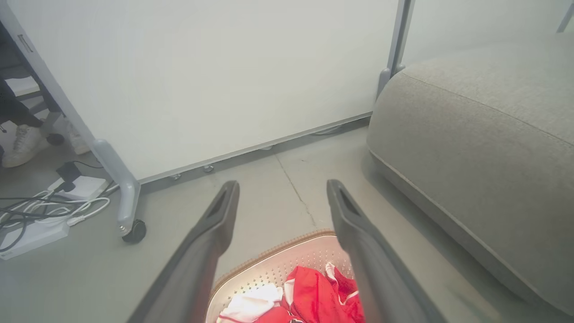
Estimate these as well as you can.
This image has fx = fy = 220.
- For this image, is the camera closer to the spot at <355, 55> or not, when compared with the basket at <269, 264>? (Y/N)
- N
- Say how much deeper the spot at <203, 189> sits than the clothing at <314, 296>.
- 33.1 centimeters
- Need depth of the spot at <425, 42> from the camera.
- 77.9 centimeters
